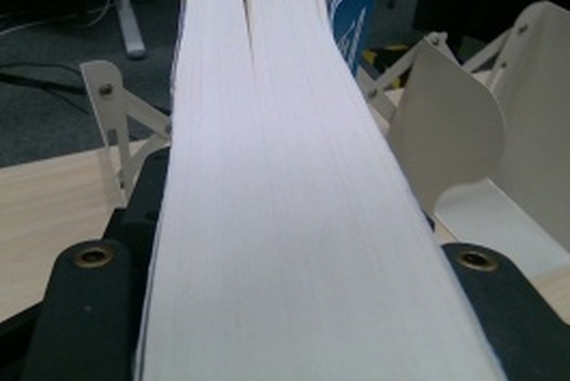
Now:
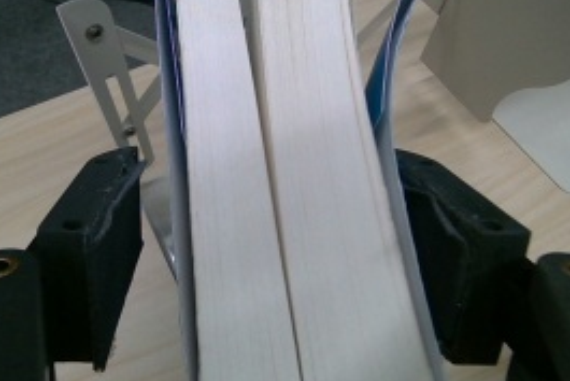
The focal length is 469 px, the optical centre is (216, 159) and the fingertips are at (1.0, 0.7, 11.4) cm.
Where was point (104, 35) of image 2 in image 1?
[113, 94]
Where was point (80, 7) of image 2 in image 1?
[98, 68]
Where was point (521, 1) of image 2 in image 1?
[448, 113]
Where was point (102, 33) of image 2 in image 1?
[111, 92]
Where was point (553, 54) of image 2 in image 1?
[474, 156]
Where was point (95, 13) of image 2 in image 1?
[109, 75]
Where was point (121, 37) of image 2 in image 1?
[126, 99]
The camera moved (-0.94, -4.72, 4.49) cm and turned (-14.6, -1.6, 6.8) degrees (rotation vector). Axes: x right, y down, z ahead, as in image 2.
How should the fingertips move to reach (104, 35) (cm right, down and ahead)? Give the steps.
Same point in image 1: (113, 94)
Lens distortion: small
Corrected for the turn = (113, 94) rotated by (14.6, 1.6, -6.8) degrees = (105, -21)
Parallax in y = -21 − 35 = -56 px
Pixels from centre = -21 − 159 = -180 px
Depth = (focal length × move down − pixels from centre × move ahead) ÷ parallax = (469 × (-4.72) − (-180) × 4.49) ÷ (-56) = (-2213.68 − (-808.2)) ÷ (-56) = -1405.48 ÷ (-56) = 25.1 cm
Right of the camera = (x − centre x) × depth ÷ focal length = (104 − 216) × 25.1 ÷ 469 = -6.0 cm
Down from the camera = (y − centre y) × depth ÷ focal length = (35 − 159) × 25.1 ÷ 469 = -6.6 cm
Offset = (right, down, depth) − fingertips = (-6.0, -6.6, 25.1) − (1.0, 0.7, 11.4) = (-7.0, -7.3, 13.7) cm
Is that point where the fingertips would close? no
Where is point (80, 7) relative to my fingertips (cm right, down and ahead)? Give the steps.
Same point in image 1: (98, 68)
Lens distortion: small
Corrected for the turn = (98, 68) rotated by (14.6, 1.6, -6.8) degrees = (85, -48)
Parallax in y = -48 − 7 = -55 px
Pixels from centre = -48 − 159 = -207 px
Depth = (focal length × move down − pixels from centre × move ahead) ÷ parallax = (469 × (-4.72) − (-207) × 4.49) ÷ (-55) = (-2213.68 − (-929.43)) ÷ (-55) = -1284.25 ÷ (-55) = 23.4 cm
Right of the camera = (x − centre x) × depth ÷ focal length = (80 − 216) × 23.4 ÷ 469 = -6.8 cm
Down from the camera = (y − centre y) × depth ÷ focal length = (7 − 159) × 23.4 ÷ 469 = -7.6 cm
Offset = (right, down, depth) − fingertips = (-6.8, -7.6, 23.4) − (1.0, 0.7, 11.4) = (-7.8, -8.3, 12.0) cm
Is that point where the fingertips would close? no
